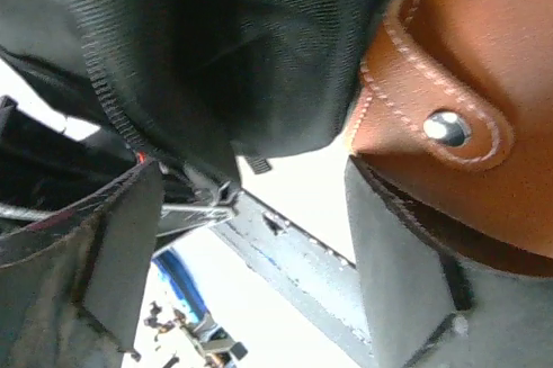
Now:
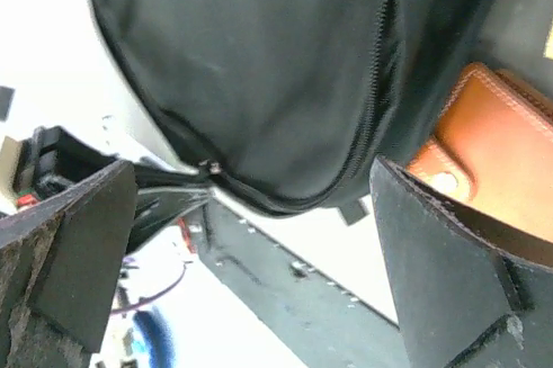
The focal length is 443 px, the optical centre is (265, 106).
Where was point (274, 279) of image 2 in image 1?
[252, 229]
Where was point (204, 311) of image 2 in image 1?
[203, 249]
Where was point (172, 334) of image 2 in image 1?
[188, 265]
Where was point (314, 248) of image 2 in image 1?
[283, 198]
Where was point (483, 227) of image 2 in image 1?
on the gripper
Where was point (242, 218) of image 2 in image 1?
hidden
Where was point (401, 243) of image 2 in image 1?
on the gripper
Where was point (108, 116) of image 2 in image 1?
hidden
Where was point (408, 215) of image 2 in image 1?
on the gripper
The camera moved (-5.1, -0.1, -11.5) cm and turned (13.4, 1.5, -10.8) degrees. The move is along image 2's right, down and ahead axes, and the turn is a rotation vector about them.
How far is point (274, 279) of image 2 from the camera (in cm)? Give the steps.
Same point in image 1: (252, 229)
Lens distortion: small
With the camera's turn undone = (252, 229) rotated by (-13.4, -1.5, 10.8) degrees = (203, 344)
Parallax in x = 203 - 274 = -71 px
Pixels from centre = 203 - 265 = -62 px
Depth = (focal length × move right - pixels from centre × move ahead) / parallax = (443 × (-5.1) - (-62) × (-11.5)) / (-71) = (-2259.3 - 713) / (-71) = -2972.3 / (-71) = 41.9 cm
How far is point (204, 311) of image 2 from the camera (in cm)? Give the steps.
Same point in image 1: (203, 249)
Lens distortion: small
With the camera's turn undone = (203, 249) rotated by (-13.4, -1.5, 10.8) degrees = (144, 358)
Parallax in x = 144 - 204 = -60 px
Pixels from centre = 144 - 265 = -121 px
Depth = (focal length × move right - pixels from centre × move ahead) / parallax = (443 × (-5.1) - (-121) × (-11.5)) / (-60) = (-2259.3 - 1391.5) / (-60) = -3650.8 / (-60) = 60.8 cm
